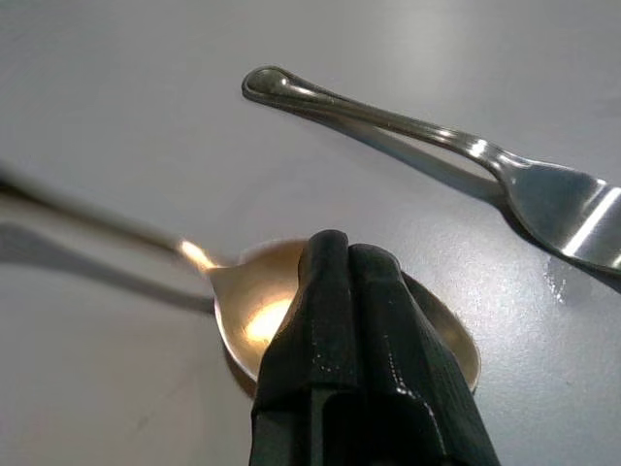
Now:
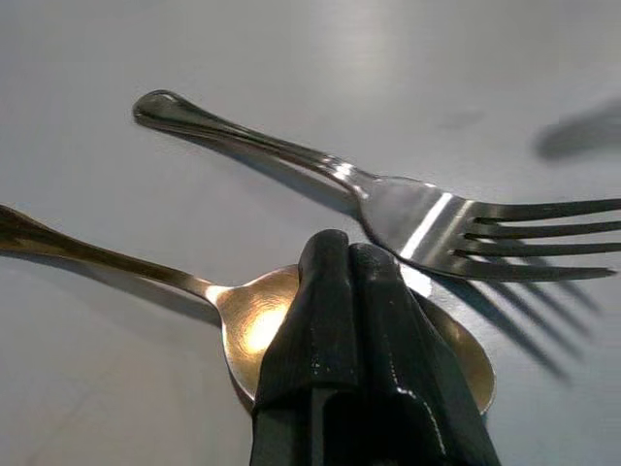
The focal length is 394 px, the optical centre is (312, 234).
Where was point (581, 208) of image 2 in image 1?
out of view
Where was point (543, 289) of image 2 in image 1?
out of view
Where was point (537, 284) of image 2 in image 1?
out of view
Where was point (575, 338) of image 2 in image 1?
out of view
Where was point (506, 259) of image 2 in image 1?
out of view
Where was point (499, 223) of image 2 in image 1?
out of view
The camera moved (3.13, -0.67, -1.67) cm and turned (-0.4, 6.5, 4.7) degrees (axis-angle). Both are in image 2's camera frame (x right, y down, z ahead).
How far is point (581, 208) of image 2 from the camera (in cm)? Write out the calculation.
Match in image 1: out of view, so can't triangulate
Depth ~ 11.3 cm
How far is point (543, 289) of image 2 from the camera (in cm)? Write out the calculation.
Match in image 1: out of view, so can't triangulate
Depth ~ 11.2 cm
